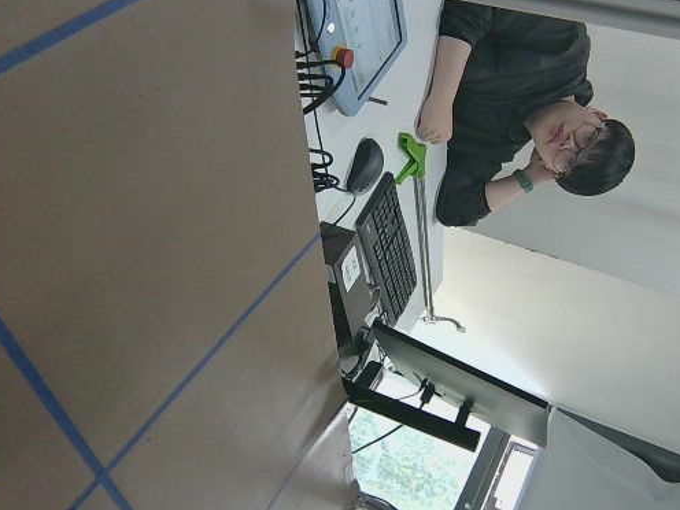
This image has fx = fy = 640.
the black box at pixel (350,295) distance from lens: 45.3 in
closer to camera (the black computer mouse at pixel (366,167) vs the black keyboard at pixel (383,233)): The black computer mouse
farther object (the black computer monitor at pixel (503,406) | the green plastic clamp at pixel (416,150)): The green plastic clamp
